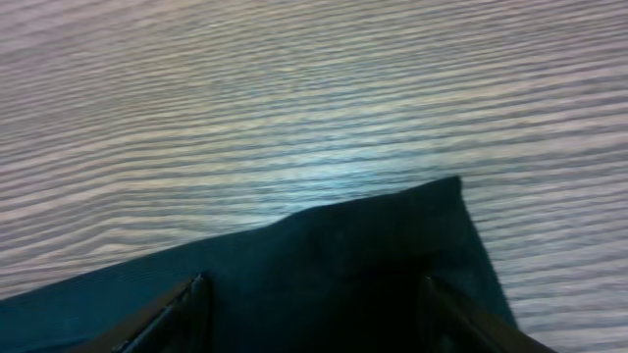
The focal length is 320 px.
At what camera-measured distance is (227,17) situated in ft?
0.467

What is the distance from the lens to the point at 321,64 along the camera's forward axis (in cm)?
13.0

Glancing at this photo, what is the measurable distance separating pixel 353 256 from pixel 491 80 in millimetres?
83

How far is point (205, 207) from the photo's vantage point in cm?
11.8

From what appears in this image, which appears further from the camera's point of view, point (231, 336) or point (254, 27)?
point (254, 27)

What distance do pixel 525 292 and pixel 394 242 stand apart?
42 mm

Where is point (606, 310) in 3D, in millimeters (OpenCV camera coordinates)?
(88, 40, 94)

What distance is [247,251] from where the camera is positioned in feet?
0.356

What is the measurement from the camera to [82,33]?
150 millimetres

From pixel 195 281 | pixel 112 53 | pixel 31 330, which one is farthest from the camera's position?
pixel 112 53

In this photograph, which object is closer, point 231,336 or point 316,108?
point 231,336

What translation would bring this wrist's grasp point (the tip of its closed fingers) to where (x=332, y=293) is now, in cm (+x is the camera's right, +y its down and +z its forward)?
(0.7, 0.3, 0.6)

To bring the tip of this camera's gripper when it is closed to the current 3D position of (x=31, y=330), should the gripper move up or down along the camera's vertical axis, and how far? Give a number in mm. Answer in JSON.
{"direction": "down", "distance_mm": 19}

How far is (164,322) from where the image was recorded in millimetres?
69

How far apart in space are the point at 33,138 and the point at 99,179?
0.133ft

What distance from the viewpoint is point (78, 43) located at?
0.488 ft

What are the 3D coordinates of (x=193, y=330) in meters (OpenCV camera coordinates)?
(-0.032, 0.042, 0.085)

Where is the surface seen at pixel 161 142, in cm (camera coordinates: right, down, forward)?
(-6.1, -1.3, 12.9)

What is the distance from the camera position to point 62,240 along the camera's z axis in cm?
12.2

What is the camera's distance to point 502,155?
111mm

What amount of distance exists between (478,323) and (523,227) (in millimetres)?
55

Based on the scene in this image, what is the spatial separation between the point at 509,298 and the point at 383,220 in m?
0.045

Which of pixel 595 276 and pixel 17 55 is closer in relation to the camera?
pixel 595 276

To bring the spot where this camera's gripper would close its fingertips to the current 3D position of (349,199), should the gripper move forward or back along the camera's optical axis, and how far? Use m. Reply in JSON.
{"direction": "forward", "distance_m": 0.018}

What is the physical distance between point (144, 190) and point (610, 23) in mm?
189

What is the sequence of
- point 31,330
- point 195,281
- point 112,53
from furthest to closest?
point 112,53, point 31,330, point 195,281

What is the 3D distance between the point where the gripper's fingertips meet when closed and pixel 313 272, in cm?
0.9
